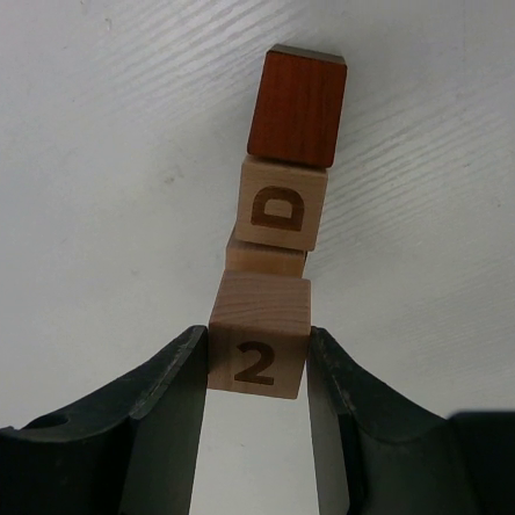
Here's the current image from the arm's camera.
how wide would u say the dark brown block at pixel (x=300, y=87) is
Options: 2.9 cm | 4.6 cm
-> 2.9 cm
